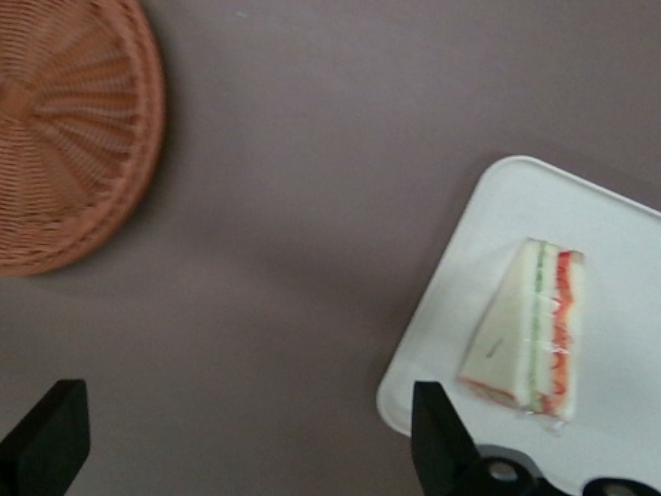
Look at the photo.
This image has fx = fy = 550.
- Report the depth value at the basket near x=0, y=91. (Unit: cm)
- It's roughly 49.3 centimetres from the lens.
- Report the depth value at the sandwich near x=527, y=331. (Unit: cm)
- It's roughly 40.5 centimetres from the lens.
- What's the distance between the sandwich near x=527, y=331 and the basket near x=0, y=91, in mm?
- It comes to 485 millimetres.
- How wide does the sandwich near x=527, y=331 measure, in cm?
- Maybe 8.1 centimetres.
